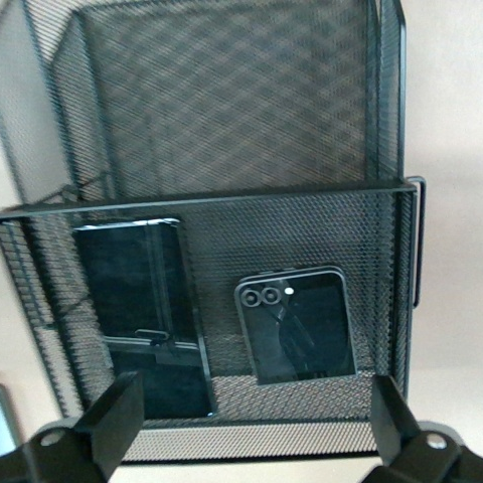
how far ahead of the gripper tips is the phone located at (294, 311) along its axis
105 millimeters
